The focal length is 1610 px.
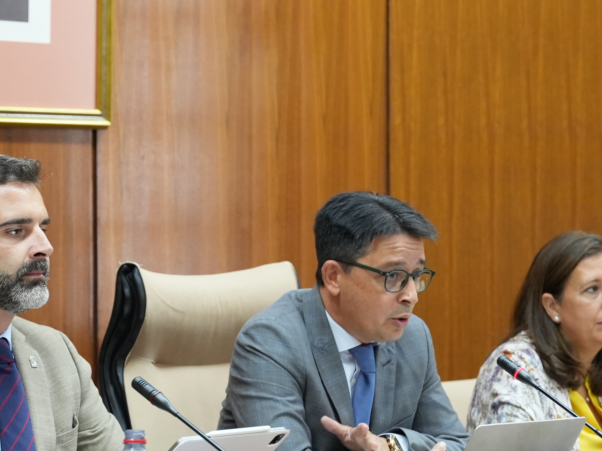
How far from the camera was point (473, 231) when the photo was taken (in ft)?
16.7

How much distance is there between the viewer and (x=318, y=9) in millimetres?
4724

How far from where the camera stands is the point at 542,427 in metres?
2.74

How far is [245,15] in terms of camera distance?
4570mm

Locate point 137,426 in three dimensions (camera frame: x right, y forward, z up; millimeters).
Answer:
(-372, 3668, -460)

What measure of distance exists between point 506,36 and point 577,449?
5.95 ft

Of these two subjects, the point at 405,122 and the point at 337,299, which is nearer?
the point at 337,299

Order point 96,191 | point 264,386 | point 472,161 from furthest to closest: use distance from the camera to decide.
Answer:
point 472,161, point 96,191, point 264,386

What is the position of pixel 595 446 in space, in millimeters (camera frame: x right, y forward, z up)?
(663, 3752, -502)

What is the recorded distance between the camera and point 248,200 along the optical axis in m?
4.57

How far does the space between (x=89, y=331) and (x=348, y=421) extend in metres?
1.16

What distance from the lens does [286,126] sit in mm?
4660

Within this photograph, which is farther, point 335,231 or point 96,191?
point 96,191

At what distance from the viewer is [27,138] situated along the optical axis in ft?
13.6

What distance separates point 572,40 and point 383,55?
783 mm

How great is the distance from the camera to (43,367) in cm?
305

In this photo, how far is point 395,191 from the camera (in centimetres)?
489

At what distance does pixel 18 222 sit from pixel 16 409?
13.8 inches

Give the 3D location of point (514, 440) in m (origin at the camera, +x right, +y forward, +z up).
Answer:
(0.35, 2.68, -0.35)

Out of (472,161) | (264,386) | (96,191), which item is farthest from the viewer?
(472,161)

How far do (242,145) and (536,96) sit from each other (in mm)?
1149

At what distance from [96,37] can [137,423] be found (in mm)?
1115

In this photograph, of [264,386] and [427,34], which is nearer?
[264,386]
